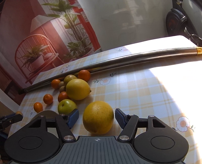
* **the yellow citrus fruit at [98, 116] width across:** 5 centimeters
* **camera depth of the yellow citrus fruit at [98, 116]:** 12 centimeters
